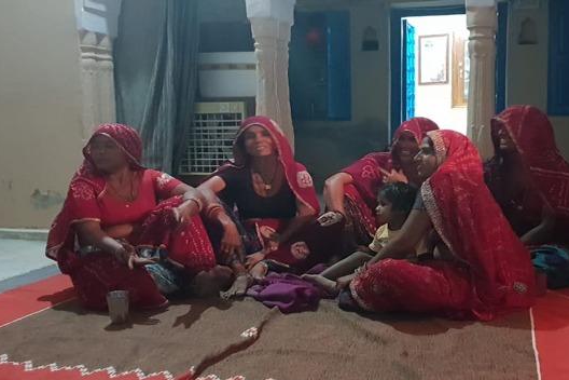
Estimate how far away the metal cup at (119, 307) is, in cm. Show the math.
Endpoints: (118, 290), (118, 324)
Real size ≈ 15.0 cm
Size in pixels = 324 − 290 = 34 px
Focal length ≈ 690 px
Depth = focal length × real size ÷ size in pixels = 690 × 15.0 ÷ 34 = 304.4 cm
